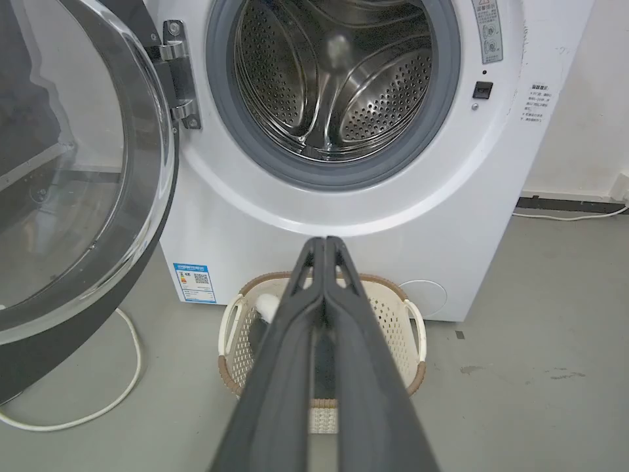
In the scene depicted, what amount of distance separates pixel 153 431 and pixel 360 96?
797 mm

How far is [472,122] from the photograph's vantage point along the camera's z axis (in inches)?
16.98

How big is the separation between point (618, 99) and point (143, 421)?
1.377 meters

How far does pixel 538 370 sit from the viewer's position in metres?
0.597

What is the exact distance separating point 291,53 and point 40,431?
86.1cm

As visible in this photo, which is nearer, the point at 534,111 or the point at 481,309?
the point at 534,111

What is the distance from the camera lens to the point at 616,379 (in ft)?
1.879

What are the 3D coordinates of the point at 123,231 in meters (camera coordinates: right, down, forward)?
(-0.200, -0.004, 0.341)

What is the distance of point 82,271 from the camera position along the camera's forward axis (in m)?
0.323

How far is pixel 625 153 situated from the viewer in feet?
2.990

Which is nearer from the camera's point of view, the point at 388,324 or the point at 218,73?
the point at 218,73

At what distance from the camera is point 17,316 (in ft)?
0.842

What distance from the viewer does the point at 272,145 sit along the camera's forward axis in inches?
19.92

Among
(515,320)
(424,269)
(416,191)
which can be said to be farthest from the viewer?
(515,320)

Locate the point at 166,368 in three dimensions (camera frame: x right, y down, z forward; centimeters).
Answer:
(-27.6, 24.7, 60.8)

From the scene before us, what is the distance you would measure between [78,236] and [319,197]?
0.323m

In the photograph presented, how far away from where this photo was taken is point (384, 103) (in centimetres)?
77.6

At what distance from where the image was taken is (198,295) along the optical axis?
68.0 cm

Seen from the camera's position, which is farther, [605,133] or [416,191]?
[605,133]

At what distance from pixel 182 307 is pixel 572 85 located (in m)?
1.167

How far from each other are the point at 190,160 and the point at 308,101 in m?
0.408

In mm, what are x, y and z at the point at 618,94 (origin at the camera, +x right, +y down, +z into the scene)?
(864, -403, 818)

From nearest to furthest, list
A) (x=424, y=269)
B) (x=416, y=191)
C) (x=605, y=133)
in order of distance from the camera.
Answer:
(x=416, y=191) < (x=424, y=269) < (x=605, y=133)
